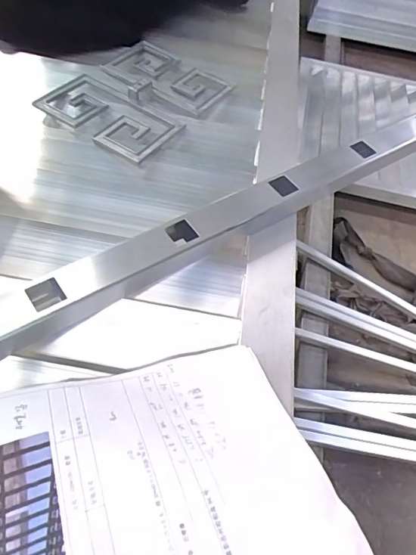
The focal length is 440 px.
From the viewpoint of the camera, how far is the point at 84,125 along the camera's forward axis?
578mm

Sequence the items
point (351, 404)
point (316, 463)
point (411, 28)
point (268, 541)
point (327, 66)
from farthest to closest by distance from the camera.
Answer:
point (411, 28)
point (327, 66)
point (351, 404)
point (316, 463)
point (268, 541)

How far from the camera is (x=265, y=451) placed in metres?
0.311

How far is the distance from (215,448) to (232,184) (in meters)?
0.325

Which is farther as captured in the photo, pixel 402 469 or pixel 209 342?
pixel 402 469

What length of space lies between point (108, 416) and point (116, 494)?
60mm

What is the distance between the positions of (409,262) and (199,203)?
1.213m

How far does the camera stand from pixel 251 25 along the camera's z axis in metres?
0.799

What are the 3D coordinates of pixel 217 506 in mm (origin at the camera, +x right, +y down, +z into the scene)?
(6, 143, 273)

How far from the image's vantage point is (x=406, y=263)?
1.492m

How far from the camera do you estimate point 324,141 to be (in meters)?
2.737

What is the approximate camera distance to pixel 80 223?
1.592ft

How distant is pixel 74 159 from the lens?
54.3 centimetres

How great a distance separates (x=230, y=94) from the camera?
2.062 feet

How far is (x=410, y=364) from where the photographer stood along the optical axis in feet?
3.913

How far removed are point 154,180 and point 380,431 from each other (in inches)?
35.74

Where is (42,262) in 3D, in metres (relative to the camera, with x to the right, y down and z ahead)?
(-0.167, -0.015, 0.443)

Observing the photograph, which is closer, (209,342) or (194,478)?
(194,478)

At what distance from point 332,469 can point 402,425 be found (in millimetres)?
206

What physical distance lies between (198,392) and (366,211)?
140.5 cm

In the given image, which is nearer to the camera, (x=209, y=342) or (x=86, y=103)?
(x=209, y=342)

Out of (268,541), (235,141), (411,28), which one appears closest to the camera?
(268,541)

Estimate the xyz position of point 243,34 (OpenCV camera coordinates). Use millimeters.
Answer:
(61, -421, 761)
